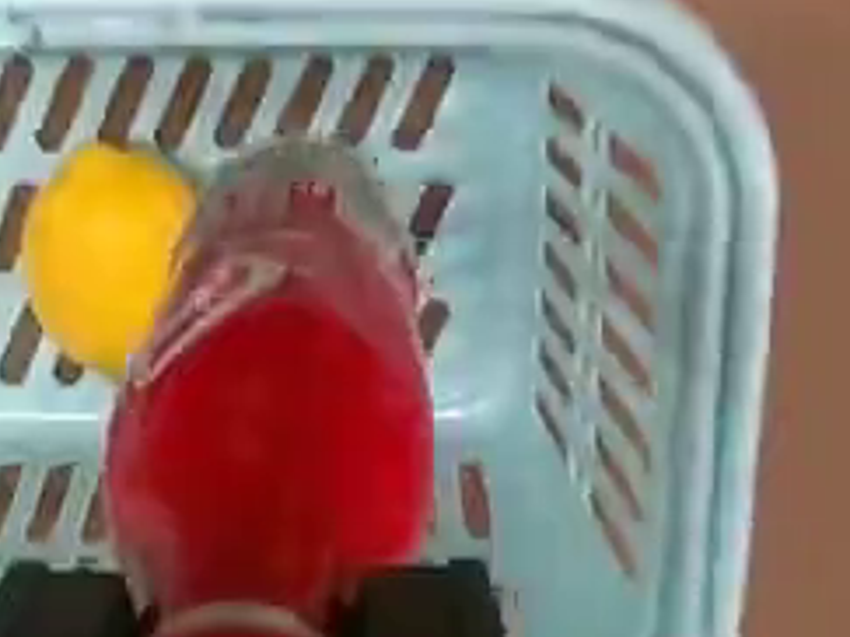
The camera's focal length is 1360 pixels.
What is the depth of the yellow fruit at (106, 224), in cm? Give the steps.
True size ≈ 7.6 cm
Edges: (63, 354), (132, 148)
Apparent size = sqrt((132 - 63)^2 + (354 - 148)^2) = 217 px
Distance from the camera = focal length * true size / apparent size = 1360 * 7.6 / 217 = 47.6 cm
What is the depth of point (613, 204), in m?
0.40
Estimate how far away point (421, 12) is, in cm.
30.6
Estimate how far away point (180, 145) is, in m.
0.50
